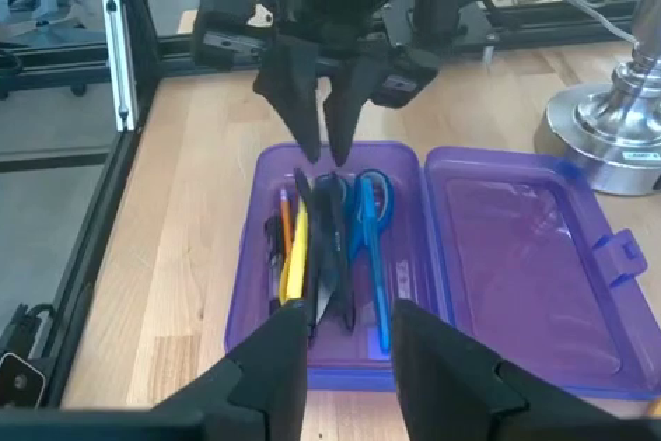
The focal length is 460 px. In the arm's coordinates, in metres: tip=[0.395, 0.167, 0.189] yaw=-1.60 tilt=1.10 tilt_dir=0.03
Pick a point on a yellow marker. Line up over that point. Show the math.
Yellow marker: pixel (296, 263)
Spot straight below the gripper: below the image
Offset right in the image ~ -0.036 m
Offset up in the image ~ 0.160 m
Image right, in the arm's axes = (cos(yaw), sin(yaw)) = (cos(-1.60), sin(-1.60)) = (-0.029, -1.000)
Image up, in the arm's axes = (-sin(yaw), cos(yaw)) = (1.000, -0.029)
Move = offset right * image right + offset up * image up = -0.036 * (-0.029, -1.000) + 0.160 * (1.000, -0.029) = (0.161, 0.031) m
Target = tip + move = (0.395, 0.167) + (0.161, 0.031) = (0.556, 0.198) m
Length of the move = sqrt(0.161**2 + 0.031**2) = 0.164 m
Lined up already (within 0.02 m)? 0.164 >= 0.02, so no
